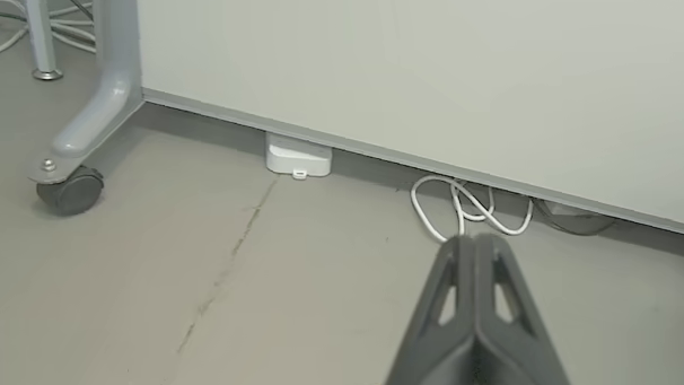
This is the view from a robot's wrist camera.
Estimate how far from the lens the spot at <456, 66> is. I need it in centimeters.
72.2 cm.
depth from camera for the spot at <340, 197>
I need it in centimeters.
84.2 cm.
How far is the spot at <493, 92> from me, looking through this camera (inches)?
28.8 in.
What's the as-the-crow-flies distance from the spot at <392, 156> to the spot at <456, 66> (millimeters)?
174 mm.
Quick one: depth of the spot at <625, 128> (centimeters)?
72.1 cm.
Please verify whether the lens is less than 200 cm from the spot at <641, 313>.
Yes.
